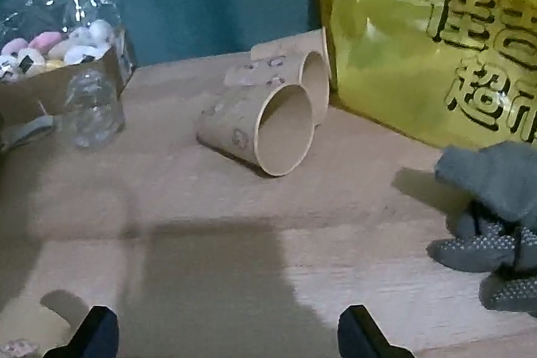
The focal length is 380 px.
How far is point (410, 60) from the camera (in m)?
0.277
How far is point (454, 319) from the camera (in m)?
0.179
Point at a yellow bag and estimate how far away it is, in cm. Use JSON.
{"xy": [479, 28], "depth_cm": 22.8}
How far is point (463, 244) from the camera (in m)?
0.193
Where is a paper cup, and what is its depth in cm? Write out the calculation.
Location: (282, 139)
Edge pixels: (218, 99), (310, 142)
Size in pixels = √((310 - 218)² + (142 - 99)²) = 102 px
Actual size ≈ 8.2 cm
Distance = focal length · actual size / size in pixels = 380 · 8.2 / 102 = 30.5 cm
